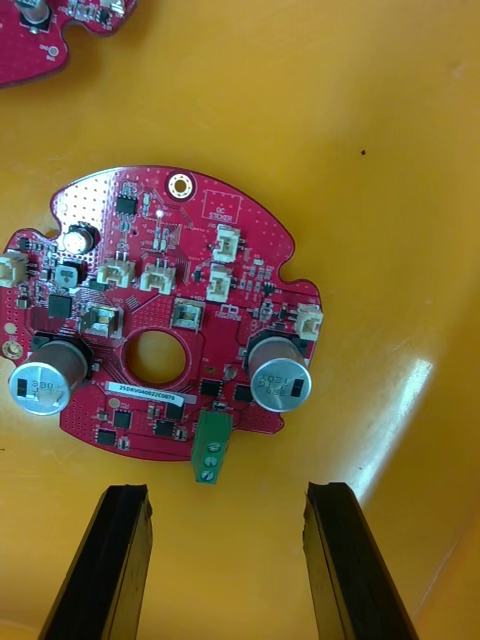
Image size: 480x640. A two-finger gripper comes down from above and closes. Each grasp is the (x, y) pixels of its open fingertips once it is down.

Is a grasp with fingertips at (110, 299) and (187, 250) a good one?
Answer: No

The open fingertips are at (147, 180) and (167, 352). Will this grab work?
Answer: Yes

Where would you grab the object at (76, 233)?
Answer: [[146, 227], [149, 319]]

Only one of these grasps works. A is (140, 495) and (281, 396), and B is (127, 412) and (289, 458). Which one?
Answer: B

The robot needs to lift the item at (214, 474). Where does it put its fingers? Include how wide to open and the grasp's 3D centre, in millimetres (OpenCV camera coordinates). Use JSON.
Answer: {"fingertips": [[158, 426], [258, 448]], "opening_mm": 32, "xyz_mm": [-7, 40, 122]}

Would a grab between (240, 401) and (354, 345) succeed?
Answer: Yes

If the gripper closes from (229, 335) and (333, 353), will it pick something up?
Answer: Yes

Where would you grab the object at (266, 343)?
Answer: [[205, 363], [361, 351]]

